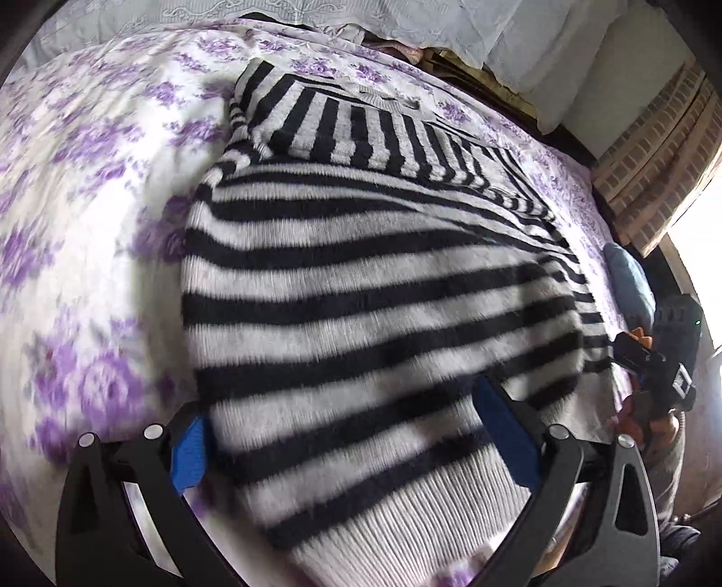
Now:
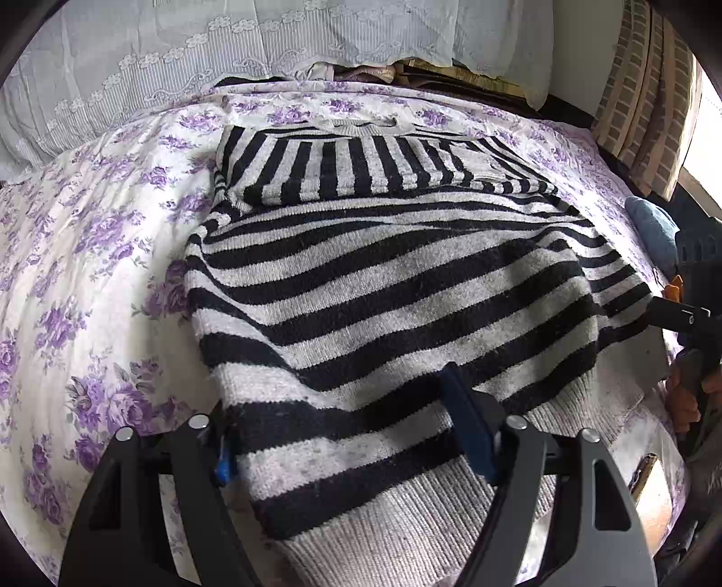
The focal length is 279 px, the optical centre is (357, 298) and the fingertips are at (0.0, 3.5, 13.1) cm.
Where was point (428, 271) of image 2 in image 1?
[459, 274]
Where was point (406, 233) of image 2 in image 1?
[443, 229]
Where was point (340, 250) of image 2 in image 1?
[377, 228]
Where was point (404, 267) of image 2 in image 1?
[437, 263]
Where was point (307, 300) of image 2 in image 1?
[336, 274]
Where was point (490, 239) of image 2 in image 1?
[511, 256]
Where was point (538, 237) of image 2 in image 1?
[541, 263]
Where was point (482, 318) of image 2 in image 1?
[495, 329]
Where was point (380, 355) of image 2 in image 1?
[410, 348]
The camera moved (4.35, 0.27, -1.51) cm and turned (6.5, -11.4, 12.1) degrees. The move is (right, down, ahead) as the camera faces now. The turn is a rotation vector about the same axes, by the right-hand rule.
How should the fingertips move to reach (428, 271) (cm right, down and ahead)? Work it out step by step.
Same point in image 1: (459, 274)
Lens distortion: small
With the camera's turn undone = (459, 274) rotated by (-6.5, 11.4, -12.1) degrees = (521, 276)
Parallax in x = 521 − 428 = 93 px
Pixels from centre = 521 − 357 = 164 px
Depth = (focal length × move right − pixels from centre × move ahead) / parallax = (279 × 4.35 − 164 × (-1.51)) / 93 = (1213.65 − (-247.64)) / 93 = 1461.29 / 93 = 15.7 cm
Right of the camera = (x − centre x) × depth / focal length = (428 − 357) × 15.7 / 279 = 4.0 cm
Down from the camera = (y − centre y) × depth / focal length = (271 − 298) × 15.7 / 279 = -1.5 cm
Offset = (right, down, depth) − fingertips = (4.0, -1.5, 15.7) − (0.0, 3.5, 13.1) = (4.0, -5.0, 2.6) cm
Would the fingertips close on that exact spot? no
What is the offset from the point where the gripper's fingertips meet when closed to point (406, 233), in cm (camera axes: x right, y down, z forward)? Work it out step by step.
Same point in image 1: (443, 229)
Lens distortion: small
With the camera's turn undone = (443, 229) rotated by (-6.5, 11.4, -12.1) degrees = (490, 234)
Parallax in x = 490 − 406 = 84 px
Pixels from centre = 490 − 357 = 133 px
Depth = (focal length × move right − pixels from centre × move ahead) / parallax = (279 × 4.35 − 133 × (-1.51)) / 84 = (1213.65 − (-200.83)) / 84 = 1414.48 / 84 = 16.8 cm
Right of the camera ≈ 3.1 cm
Down from the camera ≈ -4.0 cm
Offset = (right, down, depth) − fingertips = (3.1, -4.0, 16.8) − (0.0, 3.5, 13.1) = (3.1, -7.5, 3.7) cm
Would the fingertips close on that exact spot? no
